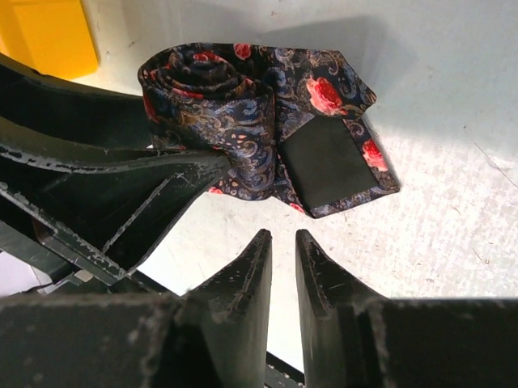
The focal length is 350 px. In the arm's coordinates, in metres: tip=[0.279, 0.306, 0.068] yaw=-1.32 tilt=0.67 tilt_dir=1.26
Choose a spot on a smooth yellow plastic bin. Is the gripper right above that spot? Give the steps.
Smooth yellow plastic bin: at (36, 30)
Going straight down, the gripper lands at: (340, 182)
Error right in the image ~ -0.189 m
Error up in the image ~ 0.071 m
Image right, in the arm's axes = (cos(yaw), sin(yaw)) = (cos(-1.32), sin(-1.32)) = (0.248, -0.969)
Image up, in the arm's axes = (-sin(yaw), cos(yaw)) = (0.969, 0.248)
Move = error right * image right + error up * image up = -0.189 * (0.248, -0.969) + 0.071 * (0.969, 0.248) = (0.022, 0.201) m
New position = tip + move = (0.279, 0.306) + (0.022, 0.201) = (0.301, 0.507) m
Length of the move = sqrt(0.022**2 + 0.201**2) = 0.202 m
Lined up (within 0.02 m)? 0.202 >= 0.02, so no
